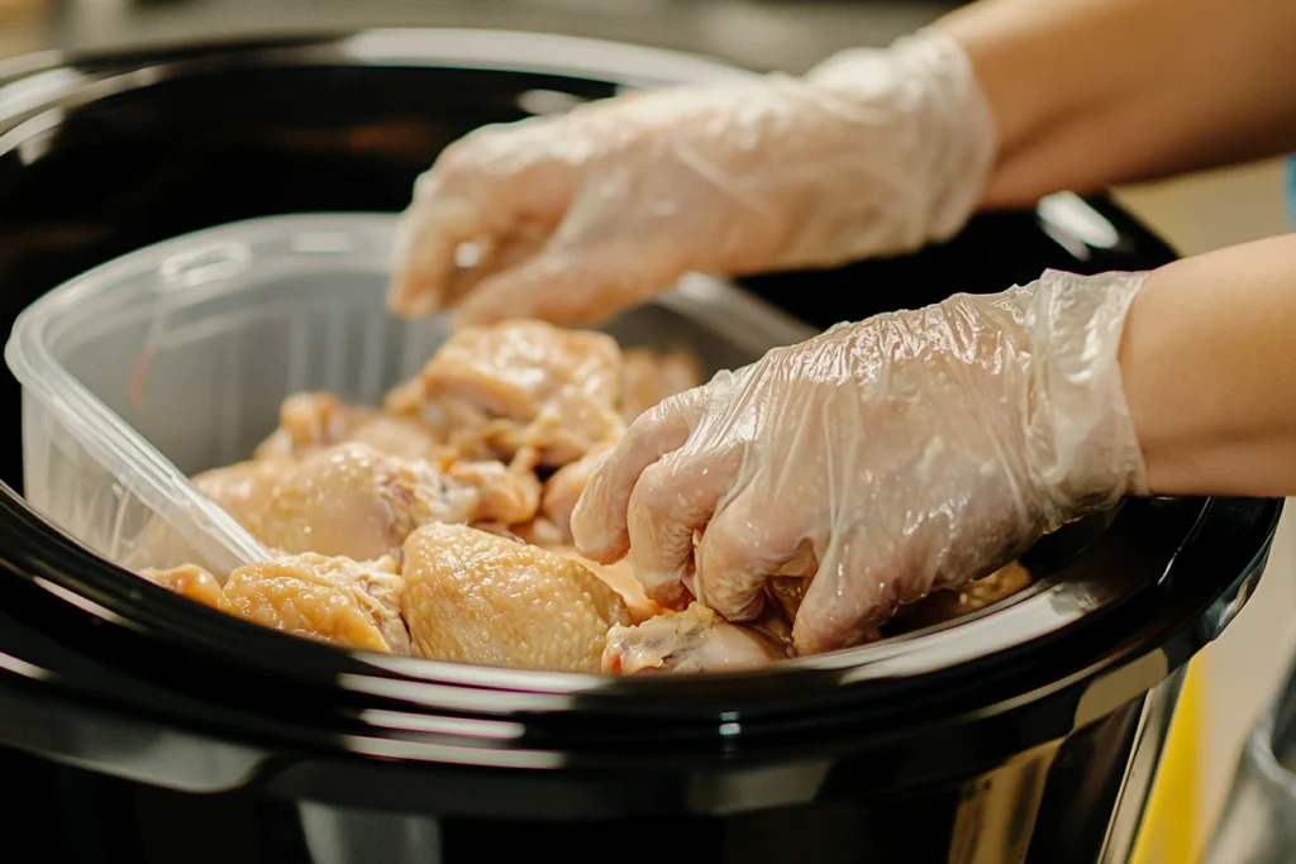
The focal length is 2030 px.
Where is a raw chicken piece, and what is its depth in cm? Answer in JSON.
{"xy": [382, 500], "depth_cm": 56.9}
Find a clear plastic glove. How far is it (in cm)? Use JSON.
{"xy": [700, 186], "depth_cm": 66.4}
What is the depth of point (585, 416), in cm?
62.1
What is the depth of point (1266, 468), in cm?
49.0
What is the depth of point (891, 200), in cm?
66.4
